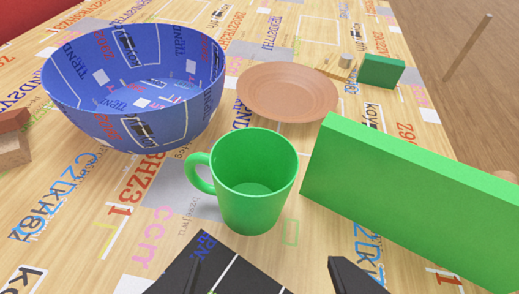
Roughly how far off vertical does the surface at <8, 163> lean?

Approximately 0 deg

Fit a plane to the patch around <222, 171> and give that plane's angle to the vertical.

Approximately 4 deg

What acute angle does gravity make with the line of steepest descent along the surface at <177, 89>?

Approximately 90 deg

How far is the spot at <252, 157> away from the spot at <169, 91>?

Approximately 20 cm

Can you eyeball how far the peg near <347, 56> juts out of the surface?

Approximately 2 cm

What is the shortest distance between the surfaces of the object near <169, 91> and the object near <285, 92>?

Approximately 2 cm

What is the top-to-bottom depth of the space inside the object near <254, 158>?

Approximately 8 cm

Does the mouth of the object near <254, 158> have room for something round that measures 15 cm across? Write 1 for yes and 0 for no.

0

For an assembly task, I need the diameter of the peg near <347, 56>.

Approximately 2 cm

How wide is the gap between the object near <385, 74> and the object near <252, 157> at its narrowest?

Approximately 26 cm

